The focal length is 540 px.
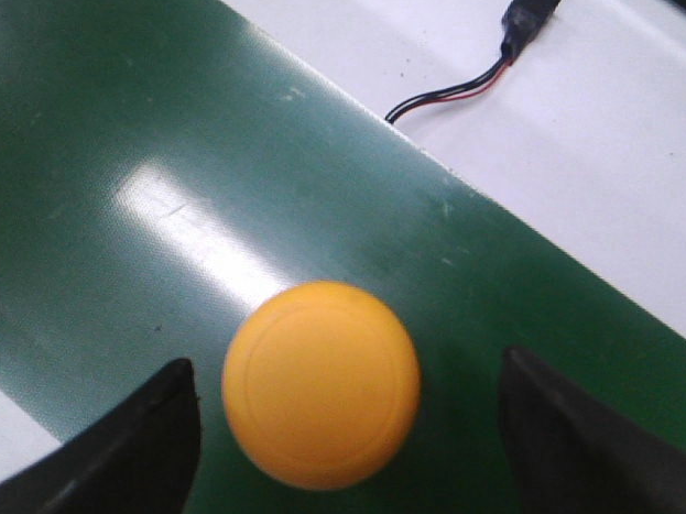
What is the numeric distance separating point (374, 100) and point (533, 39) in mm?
87

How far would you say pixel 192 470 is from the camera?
11.1 cm

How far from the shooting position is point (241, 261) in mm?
181

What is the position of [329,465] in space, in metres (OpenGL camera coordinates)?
(-0.003, -0.041, -0.109)

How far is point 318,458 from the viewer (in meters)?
0.11

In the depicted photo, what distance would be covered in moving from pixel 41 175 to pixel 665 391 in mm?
218

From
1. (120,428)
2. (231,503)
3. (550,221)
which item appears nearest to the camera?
(120,428)

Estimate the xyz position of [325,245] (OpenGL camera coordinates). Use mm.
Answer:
(-6, 4, -183)

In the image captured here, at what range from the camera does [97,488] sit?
7.4 cm

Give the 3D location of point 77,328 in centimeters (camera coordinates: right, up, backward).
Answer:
(-8.5, -2.3, -17.5)

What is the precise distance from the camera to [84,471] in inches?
2.95

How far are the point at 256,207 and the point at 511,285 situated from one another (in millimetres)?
90

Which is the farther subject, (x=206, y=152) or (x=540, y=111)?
(x=540, y=111)

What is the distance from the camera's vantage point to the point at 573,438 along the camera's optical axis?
8.6 cm

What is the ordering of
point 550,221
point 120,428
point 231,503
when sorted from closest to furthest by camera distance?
point 120,428 < point 231,503 < point 550,221

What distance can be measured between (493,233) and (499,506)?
0.09 metres

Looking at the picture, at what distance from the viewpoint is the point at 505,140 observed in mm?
268

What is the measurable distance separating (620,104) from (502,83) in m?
0.06

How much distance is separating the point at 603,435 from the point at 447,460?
0.10m

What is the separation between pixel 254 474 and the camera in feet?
0.56

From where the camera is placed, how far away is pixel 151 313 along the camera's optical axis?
177mm

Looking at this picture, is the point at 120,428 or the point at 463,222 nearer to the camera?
the point at 120,428
